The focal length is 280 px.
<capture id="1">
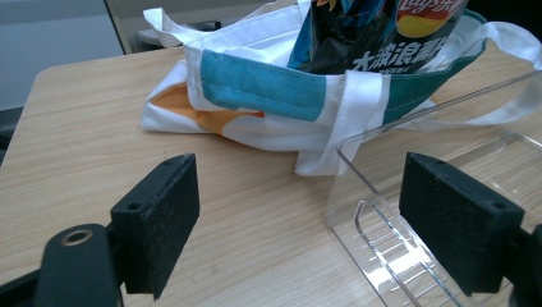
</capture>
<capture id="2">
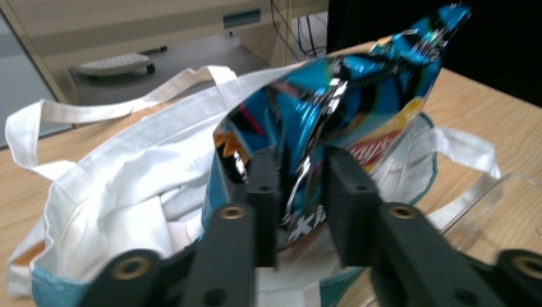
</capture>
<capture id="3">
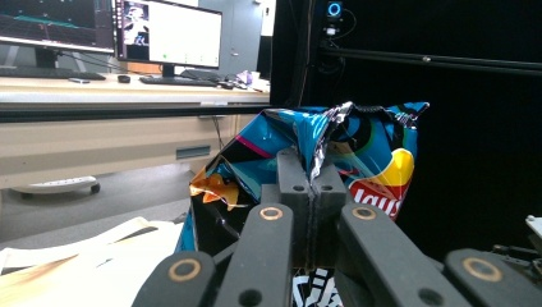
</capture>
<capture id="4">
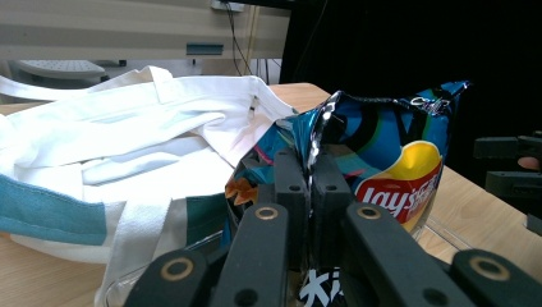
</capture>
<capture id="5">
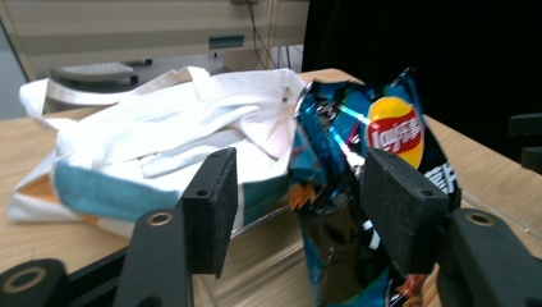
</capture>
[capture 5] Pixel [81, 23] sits 1.163 metres from the camera.
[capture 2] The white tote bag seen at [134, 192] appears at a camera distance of 0.262 metres.
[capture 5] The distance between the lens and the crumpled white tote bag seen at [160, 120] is 0.372 metres.
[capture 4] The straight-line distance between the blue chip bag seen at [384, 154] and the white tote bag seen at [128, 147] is 0.303 metres.
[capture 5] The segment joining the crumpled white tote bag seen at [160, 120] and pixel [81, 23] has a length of 1.146 metres.
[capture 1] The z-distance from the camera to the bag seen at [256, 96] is 0.193 metres.
